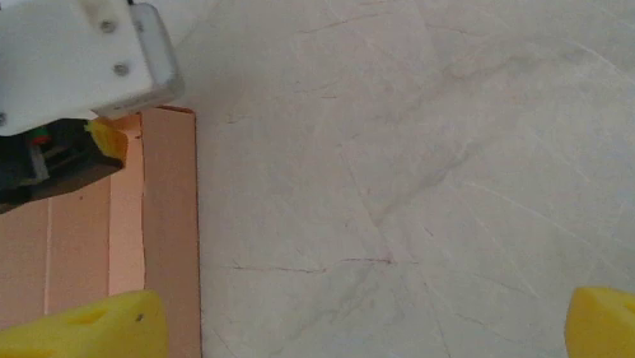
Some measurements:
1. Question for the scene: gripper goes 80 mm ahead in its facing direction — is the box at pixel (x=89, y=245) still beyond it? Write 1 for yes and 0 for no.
1
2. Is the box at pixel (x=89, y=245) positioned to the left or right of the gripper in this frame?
Left.
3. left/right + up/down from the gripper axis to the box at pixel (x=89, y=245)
184 mm left, then 148 mm down.
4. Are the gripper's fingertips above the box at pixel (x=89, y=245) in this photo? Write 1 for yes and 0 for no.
0.
